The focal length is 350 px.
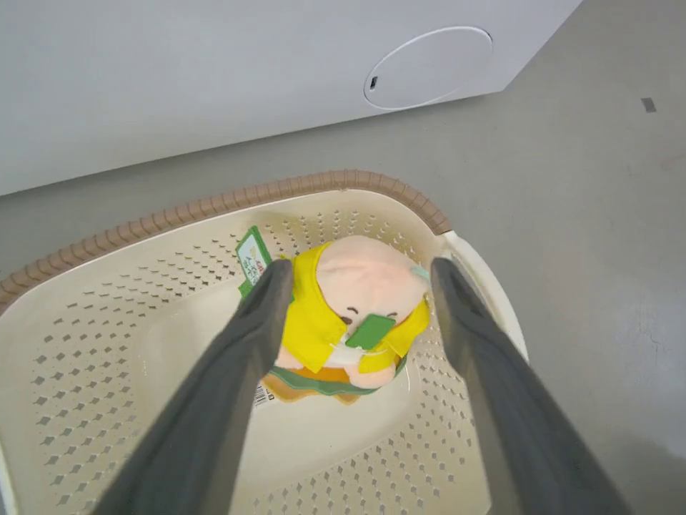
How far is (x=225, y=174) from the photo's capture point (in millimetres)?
364

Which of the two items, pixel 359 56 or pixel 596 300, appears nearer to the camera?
pixel 359 56

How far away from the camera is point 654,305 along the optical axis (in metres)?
0.36

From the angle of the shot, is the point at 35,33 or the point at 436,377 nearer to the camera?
the point at 35,33

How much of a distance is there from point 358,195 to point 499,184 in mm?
229

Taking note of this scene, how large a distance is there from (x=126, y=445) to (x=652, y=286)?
54.8 cm

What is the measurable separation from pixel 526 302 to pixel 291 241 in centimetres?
25.8

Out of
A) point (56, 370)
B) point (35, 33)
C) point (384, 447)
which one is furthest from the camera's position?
point (384, 447)

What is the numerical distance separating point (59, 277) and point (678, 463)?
58.2cm

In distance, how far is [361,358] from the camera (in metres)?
0.24

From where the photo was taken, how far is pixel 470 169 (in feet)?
1.25

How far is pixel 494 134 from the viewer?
0.39 m

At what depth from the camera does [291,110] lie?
315mm

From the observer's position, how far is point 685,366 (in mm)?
353

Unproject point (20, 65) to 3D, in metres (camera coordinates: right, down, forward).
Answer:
(-0.190, -0.113, 0.204)

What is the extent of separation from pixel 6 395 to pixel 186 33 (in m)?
0.24

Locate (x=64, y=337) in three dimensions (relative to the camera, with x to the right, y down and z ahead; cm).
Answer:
(-19.9, 5.8, 26.0)

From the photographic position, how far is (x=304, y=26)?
21.8 cm

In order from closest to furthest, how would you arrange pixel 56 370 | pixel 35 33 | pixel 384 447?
pixel 35 33, pixel 56 370, pixel 384 447

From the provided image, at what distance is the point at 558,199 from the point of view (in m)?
0.38

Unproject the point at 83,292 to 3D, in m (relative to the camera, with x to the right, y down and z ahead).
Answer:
(-0.182, 0.025, 0.255)

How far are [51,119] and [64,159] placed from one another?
6.9 centimetres

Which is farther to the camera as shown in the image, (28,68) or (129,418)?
(129,418)
